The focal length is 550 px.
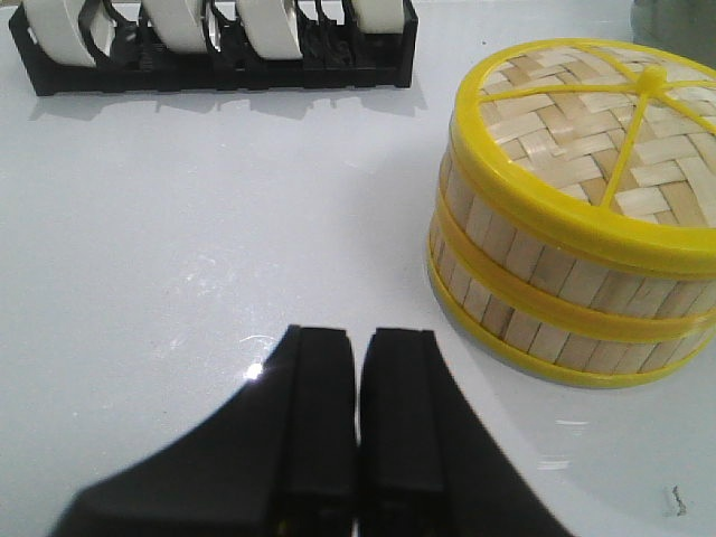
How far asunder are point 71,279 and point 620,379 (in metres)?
0.395

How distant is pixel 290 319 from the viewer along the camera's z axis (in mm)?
400

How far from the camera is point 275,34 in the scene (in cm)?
56.4

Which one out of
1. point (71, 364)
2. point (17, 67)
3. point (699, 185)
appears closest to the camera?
point (699, 185)

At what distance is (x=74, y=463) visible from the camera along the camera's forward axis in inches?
12.68

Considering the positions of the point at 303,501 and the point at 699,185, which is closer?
the point at 303,501

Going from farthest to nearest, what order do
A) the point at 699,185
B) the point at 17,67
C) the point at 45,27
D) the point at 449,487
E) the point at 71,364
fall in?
1. the point at 17,67
2. the point at 45,27
3. the point at 71,364
4. the point at 699,185
5. the point at 449,487

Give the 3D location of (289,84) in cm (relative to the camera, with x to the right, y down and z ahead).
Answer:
(-7.7, -17.6, 60.7)

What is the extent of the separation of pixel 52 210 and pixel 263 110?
22.7cm

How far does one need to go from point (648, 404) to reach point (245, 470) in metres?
0.368

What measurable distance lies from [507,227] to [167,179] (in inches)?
12.66

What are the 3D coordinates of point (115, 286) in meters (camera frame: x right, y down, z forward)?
(-0.181, 0.032, 0.411)

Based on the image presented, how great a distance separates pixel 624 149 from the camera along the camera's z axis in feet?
0.996

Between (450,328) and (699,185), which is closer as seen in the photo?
(699,185)

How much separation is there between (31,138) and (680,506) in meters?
0.600

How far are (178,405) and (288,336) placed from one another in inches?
10.79

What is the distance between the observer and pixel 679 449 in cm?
34.5

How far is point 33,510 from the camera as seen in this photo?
11.93 inches

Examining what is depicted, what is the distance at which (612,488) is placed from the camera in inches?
12.85

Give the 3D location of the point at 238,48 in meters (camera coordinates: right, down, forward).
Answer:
(-0.135, -0.219, 0.618)

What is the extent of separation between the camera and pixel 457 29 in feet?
2.382

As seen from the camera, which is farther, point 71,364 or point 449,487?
point 71,364

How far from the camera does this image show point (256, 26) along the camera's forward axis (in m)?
0.558
